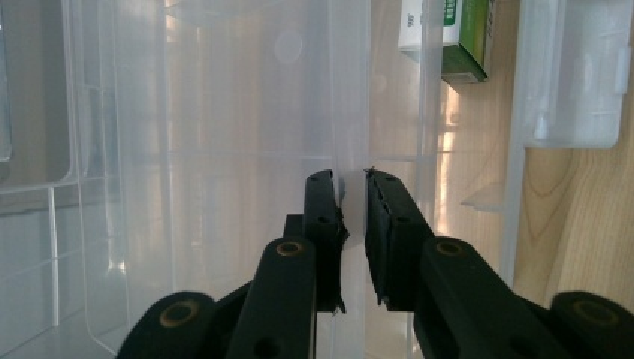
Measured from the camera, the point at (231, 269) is 9 in away.
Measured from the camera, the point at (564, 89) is 6 in away.
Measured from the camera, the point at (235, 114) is 8 in away.
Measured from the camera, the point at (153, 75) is 10 in away.
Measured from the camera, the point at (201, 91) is 9 in away.
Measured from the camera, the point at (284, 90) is 7 in away.
